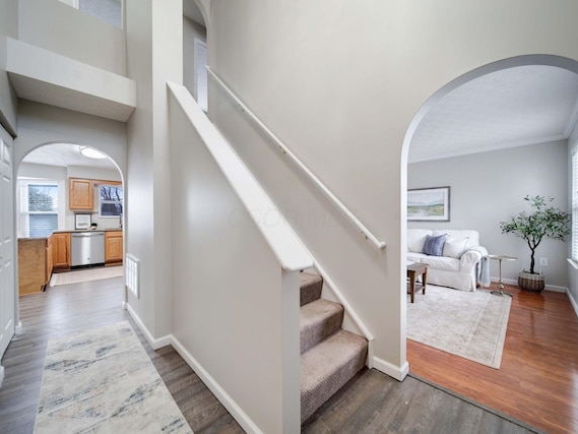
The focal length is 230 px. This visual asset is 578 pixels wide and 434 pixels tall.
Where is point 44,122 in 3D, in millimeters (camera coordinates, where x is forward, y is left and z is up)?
(2651, 2731, 1053)

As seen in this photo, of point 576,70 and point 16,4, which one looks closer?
point 576,70

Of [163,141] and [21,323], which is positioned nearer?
[163,141]

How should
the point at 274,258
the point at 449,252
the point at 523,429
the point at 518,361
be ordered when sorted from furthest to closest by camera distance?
the point at 449,252, the point at 518,361, the point at 523,429, the point at 274,258

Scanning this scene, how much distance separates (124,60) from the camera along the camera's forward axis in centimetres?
297

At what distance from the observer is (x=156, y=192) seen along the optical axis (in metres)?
2.22

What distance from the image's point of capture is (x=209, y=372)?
5.54ft

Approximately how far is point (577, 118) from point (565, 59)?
128 inches

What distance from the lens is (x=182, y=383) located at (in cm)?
174

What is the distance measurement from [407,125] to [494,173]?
14.1 feet

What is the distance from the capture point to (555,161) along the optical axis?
393cm

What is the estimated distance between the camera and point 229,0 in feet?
10.6

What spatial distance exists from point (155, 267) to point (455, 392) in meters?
2.58

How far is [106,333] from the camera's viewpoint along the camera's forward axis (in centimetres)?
247

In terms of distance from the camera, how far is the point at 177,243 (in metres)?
2.15

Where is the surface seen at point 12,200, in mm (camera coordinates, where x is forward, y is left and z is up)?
(2407, 2795, 163)

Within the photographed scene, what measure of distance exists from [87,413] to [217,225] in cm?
144

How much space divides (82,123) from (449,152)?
6267mm

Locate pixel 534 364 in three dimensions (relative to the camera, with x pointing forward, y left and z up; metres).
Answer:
(1.95, -2.07, -1.24)

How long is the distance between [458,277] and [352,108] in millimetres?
3619

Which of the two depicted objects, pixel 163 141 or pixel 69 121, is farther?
pixel 69 121

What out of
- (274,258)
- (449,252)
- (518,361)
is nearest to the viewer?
(274,258)

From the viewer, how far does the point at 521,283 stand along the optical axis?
392 cm
